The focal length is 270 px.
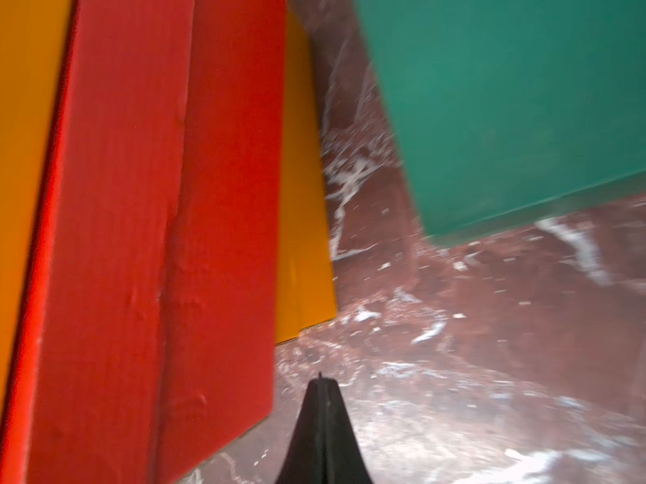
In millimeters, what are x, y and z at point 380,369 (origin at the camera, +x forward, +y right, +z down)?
(266, 56, 115)

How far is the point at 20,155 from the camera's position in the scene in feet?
0.278

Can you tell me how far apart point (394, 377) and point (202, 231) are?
217 mm

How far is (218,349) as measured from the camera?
0.138 metres

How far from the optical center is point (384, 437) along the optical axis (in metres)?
0.259

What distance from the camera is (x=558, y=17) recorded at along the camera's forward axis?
5.00 inches

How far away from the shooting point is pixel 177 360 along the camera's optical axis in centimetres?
11.8

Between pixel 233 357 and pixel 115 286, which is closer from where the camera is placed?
pixel 115 286

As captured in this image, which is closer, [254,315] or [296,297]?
[254,315]

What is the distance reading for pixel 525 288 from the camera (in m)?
0.220

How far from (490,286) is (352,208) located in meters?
0.145

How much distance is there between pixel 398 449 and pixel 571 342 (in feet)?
0.540

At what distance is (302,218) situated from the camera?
258 mm

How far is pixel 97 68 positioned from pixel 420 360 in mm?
280

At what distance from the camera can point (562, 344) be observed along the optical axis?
207 millimetres

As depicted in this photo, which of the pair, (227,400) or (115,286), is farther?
(227,400)

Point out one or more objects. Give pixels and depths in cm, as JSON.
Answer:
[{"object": "green box", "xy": [527, 105], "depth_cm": 13.0}]

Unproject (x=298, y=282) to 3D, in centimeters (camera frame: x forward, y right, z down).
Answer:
(23.2, -2.1, 3.2)
